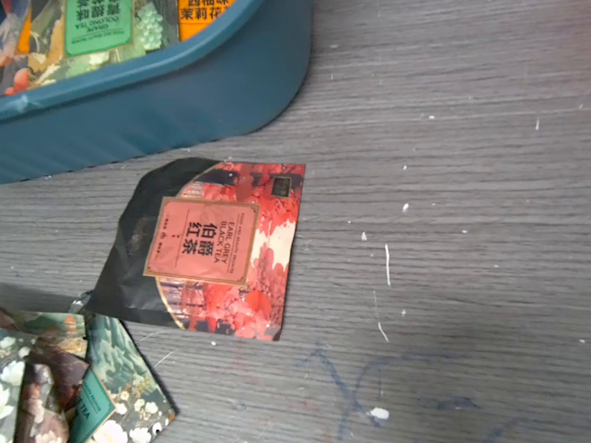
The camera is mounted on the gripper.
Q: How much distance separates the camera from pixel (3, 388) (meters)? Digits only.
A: 0.165
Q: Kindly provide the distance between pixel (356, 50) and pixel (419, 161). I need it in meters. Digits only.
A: 0.066
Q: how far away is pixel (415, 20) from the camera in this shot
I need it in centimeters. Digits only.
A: 18.6
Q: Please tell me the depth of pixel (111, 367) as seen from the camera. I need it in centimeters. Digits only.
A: 18.3
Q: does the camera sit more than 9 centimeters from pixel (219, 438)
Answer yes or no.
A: yes
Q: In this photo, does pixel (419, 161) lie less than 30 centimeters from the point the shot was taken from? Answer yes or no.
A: yes
